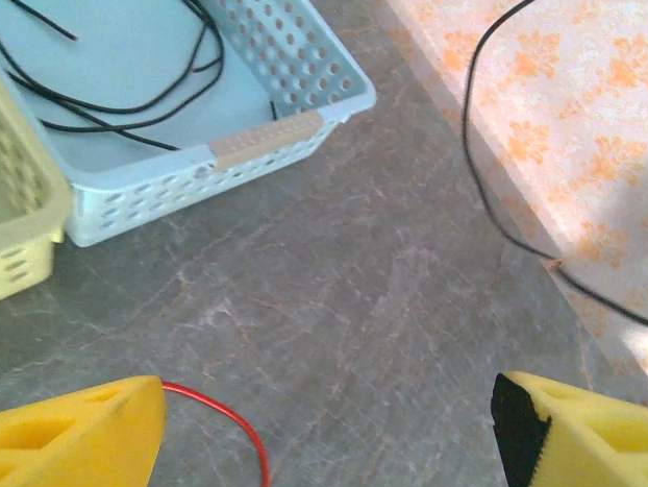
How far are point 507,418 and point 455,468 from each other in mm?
236

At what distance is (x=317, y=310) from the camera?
0.28m

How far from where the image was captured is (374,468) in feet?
0.84

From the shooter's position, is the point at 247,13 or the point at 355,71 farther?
the point at 247,13

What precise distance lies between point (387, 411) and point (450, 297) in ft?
0.40

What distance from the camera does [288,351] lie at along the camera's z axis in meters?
0.26

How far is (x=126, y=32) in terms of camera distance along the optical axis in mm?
304

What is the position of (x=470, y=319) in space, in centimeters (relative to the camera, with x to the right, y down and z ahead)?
(12.6, 6.6, 35.4)

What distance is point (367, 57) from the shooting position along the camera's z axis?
0.46 metres

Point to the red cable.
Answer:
(243, 424)

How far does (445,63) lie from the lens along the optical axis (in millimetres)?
528

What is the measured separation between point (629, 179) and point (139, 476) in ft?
1.66

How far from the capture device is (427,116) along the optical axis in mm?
466

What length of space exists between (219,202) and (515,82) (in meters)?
0.39

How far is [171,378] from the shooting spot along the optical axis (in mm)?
221

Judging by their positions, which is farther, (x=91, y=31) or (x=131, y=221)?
(x=91, y=31)

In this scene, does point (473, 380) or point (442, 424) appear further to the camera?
point (473, 380)

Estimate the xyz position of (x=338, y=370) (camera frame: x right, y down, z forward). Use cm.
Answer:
(0.9, 8.4, 27.2)
